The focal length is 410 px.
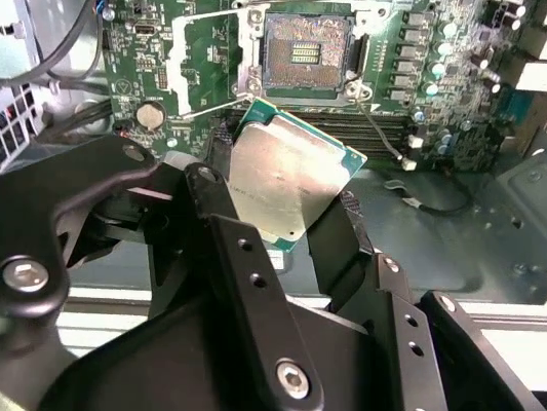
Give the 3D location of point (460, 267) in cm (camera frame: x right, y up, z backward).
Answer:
(11.5, -3.8, -25.8)

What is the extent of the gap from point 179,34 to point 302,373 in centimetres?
21.3

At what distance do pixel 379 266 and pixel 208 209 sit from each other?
2.17 inches

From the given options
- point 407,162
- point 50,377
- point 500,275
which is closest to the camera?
point 50,377

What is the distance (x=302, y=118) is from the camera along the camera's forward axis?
30.8 centimetres

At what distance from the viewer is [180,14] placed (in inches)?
10.45

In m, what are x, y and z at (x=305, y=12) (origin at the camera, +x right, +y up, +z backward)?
(0.021, 0.126, -0.265)

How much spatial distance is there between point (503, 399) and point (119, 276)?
0.183m

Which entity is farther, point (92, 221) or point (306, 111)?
point (306, 111)

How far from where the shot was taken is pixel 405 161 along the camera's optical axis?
318 mm

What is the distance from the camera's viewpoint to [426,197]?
31.5cm

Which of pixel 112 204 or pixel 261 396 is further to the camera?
pixel 112 204

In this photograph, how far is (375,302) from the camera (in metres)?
0.107

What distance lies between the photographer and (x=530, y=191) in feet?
0.875

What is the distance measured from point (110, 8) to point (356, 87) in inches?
6.97

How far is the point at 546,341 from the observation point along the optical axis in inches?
9.13

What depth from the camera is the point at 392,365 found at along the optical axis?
82mm

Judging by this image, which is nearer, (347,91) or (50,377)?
(50,377)

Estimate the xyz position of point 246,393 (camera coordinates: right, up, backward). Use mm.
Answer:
(-4, -29, -63)

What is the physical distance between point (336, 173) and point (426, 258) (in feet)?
0.474

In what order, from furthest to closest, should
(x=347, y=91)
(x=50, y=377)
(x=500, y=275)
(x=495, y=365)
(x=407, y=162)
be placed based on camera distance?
1. (x=407, y=162)
2. (x=347, y=91)
3. (x=500, y=275)
4. (x=495, y=365)
5. (x=50, y=377)

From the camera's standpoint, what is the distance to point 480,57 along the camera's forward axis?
286 millimetres

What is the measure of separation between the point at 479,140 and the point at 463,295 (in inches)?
5.75
